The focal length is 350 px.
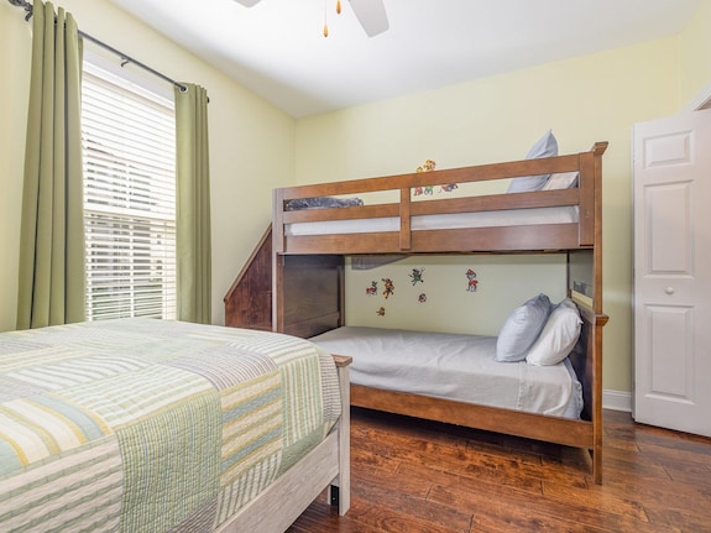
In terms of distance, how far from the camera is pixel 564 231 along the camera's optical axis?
1652 millimetres

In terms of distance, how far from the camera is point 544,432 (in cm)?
169

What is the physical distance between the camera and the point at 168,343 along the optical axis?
1206 mm

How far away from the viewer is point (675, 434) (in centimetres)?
198

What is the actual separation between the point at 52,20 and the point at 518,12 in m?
2.40

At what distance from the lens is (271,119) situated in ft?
10.6

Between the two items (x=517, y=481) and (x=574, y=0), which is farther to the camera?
(x=574, y=0)

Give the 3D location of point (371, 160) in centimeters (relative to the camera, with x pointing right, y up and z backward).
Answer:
(15, 96, -320)

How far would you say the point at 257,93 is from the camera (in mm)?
3031

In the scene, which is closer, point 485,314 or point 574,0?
point 574,0

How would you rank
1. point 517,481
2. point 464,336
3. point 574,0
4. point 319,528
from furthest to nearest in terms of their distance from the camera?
point 464,336, point 574,0, point 517,481, point 319,528

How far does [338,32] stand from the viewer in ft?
7.23

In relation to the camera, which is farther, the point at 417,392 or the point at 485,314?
the point at 485,314

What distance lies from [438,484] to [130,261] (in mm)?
2093

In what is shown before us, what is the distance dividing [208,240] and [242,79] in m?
1.35

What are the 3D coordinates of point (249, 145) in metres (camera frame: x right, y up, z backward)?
(-0.88, 1.01, -2.97)

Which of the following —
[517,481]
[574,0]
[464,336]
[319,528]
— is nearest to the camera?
[319,528]

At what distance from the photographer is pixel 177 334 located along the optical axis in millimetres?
1354

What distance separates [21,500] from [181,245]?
1931 millimetres

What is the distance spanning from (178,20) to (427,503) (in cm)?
287

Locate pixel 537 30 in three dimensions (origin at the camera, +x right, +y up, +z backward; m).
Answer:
(1.13, 1.47, -2.16)

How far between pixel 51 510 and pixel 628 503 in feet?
6.22

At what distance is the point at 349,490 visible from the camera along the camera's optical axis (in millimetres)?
1419
